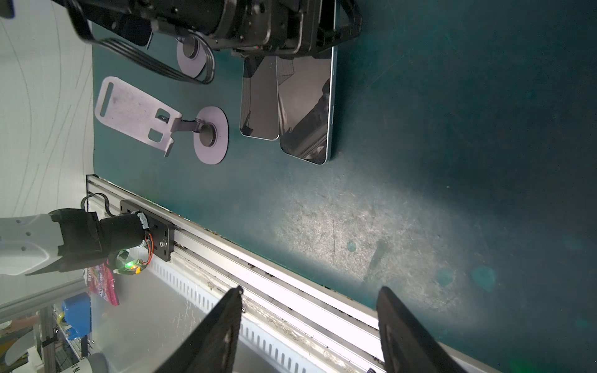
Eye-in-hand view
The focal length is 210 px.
[INFO] range to the empty purple stand at (135, 112): 25.3 centimeters
[INFO] point (210, 85) depth (from camera): 32.0 centimeters
[INFO] point (366, 94) depth estimate: 21.0 centimeters
[INFO] point-to-point distance point (511, 279)–the empty purple stand at (135, 112): 40.8 centimeters
[INFO] farther from camera (point (511, 279) vs point (330, 257)): point (330, 257)
[INFO] more distant of point (219, 198) / point (328, 85): point (219, 198)
[INFO] camera depth of point (540, 316): 15.8 centimeters
